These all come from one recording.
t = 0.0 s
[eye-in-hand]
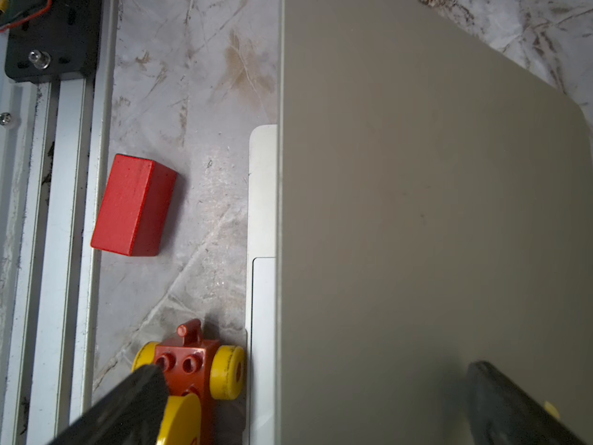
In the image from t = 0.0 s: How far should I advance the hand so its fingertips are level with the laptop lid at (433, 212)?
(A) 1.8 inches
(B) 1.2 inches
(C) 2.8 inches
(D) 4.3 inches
(B) 1.2 inches

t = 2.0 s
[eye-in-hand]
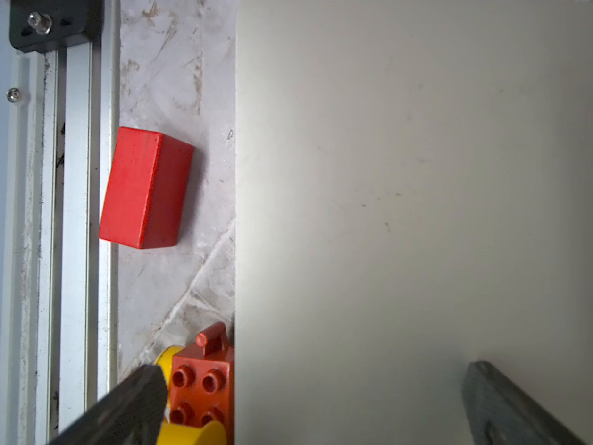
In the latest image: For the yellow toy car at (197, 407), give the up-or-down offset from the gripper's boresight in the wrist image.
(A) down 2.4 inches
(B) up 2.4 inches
(A) down 2.4 inches

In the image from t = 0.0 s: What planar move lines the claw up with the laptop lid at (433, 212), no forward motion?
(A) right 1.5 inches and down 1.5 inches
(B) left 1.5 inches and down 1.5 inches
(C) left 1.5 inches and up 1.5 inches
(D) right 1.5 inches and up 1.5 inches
(D) right 1.5 inches and up 1.5 inches

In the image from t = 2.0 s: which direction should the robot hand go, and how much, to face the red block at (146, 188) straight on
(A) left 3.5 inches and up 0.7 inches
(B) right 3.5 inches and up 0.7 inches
(A) left 3.5 inches and up 0.7 inches

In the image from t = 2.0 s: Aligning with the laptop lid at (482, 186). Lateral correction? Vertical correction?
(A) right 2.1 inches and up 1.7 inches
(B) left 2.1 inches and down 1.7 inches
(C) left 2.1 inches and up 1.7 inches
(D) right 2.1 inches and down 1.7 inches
(A) right 2.1 inches and up 1.7 inches

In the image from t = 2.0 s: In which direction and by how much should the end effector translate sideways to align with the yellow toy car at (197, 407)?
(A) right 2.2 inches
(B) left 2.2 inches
(B) left 2.2 inches

